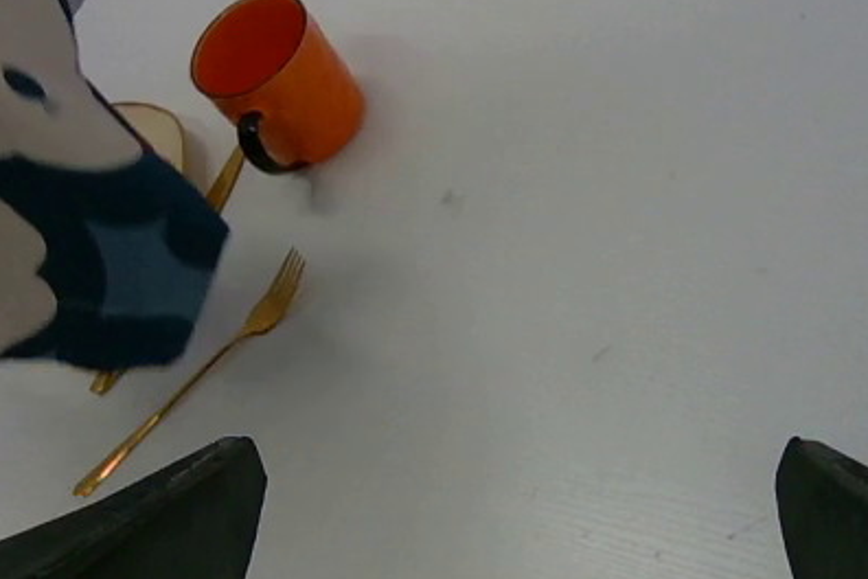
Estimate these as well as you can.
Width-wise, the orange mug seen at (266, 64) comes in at 3.2 inches.
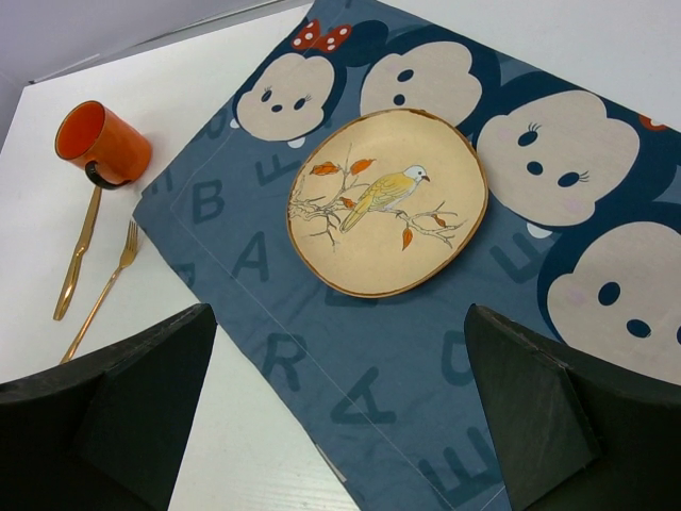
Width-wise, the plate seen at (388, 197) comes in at 7.6 inches.
